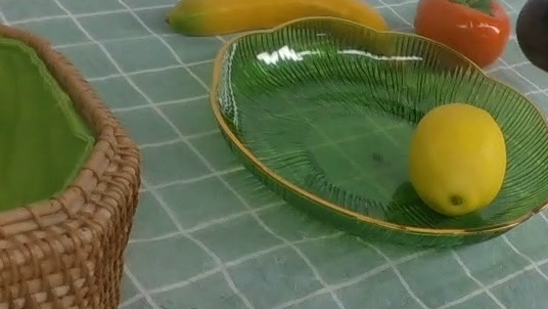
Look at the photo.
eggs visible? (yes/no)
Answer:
No
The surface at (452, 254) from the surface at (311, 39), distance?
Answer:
210 mm
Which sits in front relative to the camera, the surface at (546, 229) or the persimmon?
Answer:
The surface at (546, 229)
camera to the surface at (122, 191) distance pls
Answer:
380 mm
